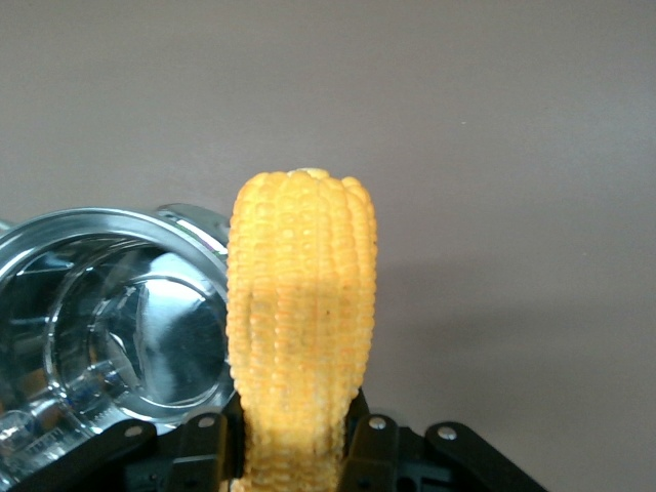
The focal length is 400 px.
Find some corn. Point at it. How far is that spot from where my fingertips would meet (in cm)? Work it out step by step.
Where the fingertips would meet: at (304, 392), depth ≈ 16.4 cm
Corn: at (301, 246), depth ≈ 12.0 cm
Ahead = object depth - fingertip depth = 12.0 - 16.4 = -4.4 cm
Right of the fingertips ≈ 0.2 cm
Down from the fingertips ≈ -6.0 cm
Straight-line distance = sqrt(ahead^2 + right^2 + down^2) = sqrt((-4.4)^2 + 0.2^2 + (-6.0)^2) = 7.4 cm
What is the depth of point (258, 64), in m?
0.392
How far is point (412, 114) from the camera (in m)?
0.389
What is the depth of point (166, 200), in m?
0.397
